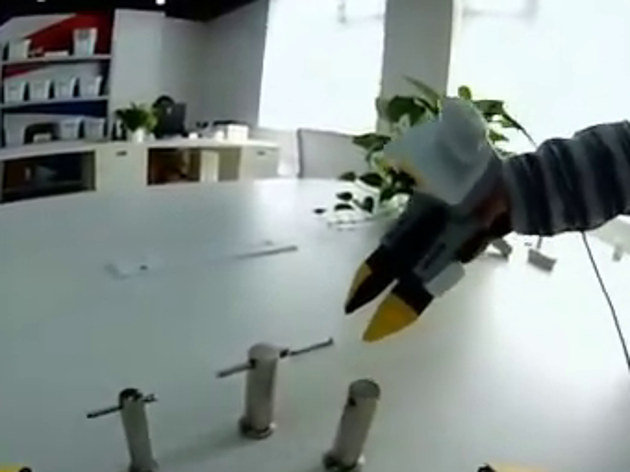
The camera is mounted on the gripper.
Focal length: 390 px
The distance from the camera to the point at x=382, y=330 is 315 mm.
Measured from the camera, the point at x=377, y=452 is 239 mm away.
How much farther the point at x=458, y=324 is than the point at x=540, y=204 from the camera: 176 mm.
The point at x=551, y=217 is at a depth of 277 mm.
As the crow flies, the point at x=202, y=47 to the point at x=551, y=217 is 5935 mm.
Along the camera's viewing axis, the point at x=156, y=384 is 269 mm out.
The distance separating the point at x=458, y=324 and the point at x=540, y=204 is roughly 221 mm.
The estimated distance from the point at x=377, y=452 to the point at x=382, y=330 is 104 mm.
